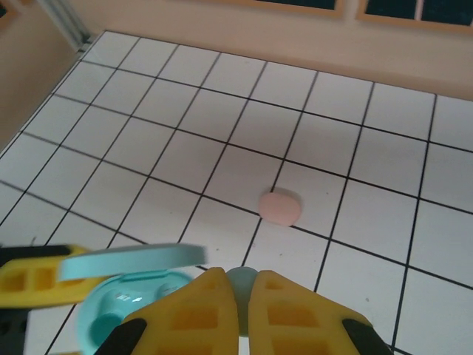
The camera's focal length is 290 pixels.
Find the true width of the small pale pink nub. Tell me briefly. Answer: 6.2 cm wide.
What's the as-the-crow-flies distance from the teal earbud @ (242, 283) to the small pale pink nub @ (279, 206)? Tell me briefly. Answer: I get 34.5 cm.
Given the small pale pink nub and the teal earbud, return the one closer to the camera. Tell me briefly. Answer: The teal earbud is in front.
